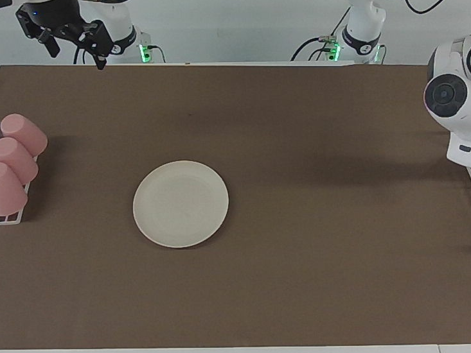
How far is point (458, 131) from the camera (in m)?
0.681
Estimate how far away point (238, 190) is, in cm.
99.1
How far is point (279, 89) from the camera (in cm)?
119.9
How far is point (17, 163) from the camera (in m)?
0.874
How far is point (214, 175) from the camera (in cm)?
99.0
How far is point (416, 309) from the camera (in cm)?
83.0
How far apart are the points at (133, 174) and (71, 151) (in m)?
0.187
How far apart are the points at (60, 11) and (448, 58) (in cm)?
62.3
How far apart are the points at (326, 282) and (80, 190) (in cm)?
62.7
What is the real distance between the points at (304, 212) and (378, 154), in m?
0.272
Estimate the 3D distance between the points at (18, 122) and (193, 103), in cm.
45.2
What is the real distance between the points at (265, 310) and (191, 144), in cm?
46.3
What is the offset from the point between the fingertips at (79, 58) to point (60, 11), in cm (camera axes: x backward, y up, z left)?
14.0, 3.9, -3.0
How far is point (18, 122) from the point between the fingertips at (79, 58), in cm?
30.9
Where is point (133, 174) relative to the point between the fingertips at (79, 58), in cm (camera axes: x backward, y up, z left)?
-30.5, -23.3, -1.3
